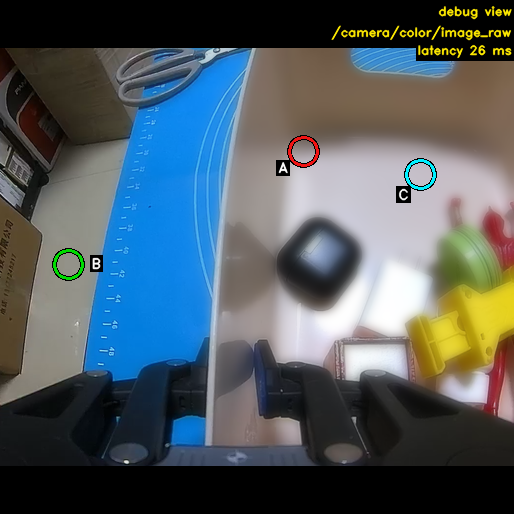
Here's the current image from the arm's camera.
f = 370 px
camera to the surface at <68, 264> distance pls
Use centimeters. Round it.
80 centimetres.
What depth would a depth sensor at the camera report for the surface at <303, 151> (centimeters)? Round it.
28 centimetres.
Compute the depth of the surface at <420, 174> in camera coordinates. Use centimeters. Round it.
26 centimetres.
